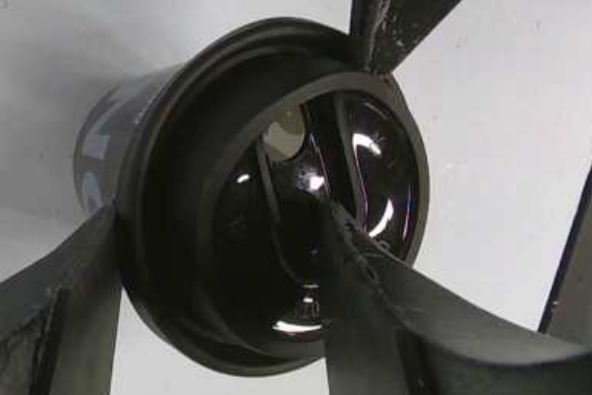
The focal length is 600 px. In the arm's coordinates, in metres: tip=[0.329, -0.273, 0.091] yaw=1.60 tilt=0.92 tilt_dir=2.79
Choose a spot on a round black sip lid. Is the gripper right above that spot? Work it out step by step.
Round black sip lid: at (268, 129)
Where the gripper would land: (219, 222)
Error right in the image ≈ 0.006 m
Error up in the image ≈ 0.023 m
Image right, in the arm's axes = (cos(yaw), sin(yaw)) = (cos(1.60), sin(1.60)) = (-0.029, 1.000)
Image up, in the arm's axes = (-sin(yaw), cos(yaw)) = (-1.000, -0.029)
Move = error right · image right + error up · image up = 0.006 · (-0.029, 1.000) + 0.023 · (-1.000, -0.029) = (-0.023, 0.005) m
Goal = tip + move = (0.329, -0.273) + (-0.023, 0.005) = (0.306, -0.268) m
Distance to move = √((-0.023)² + 0.005²) = 0.024 m
Lined up (within 0.02 m)? 0.024 ≥ 0.02, so no
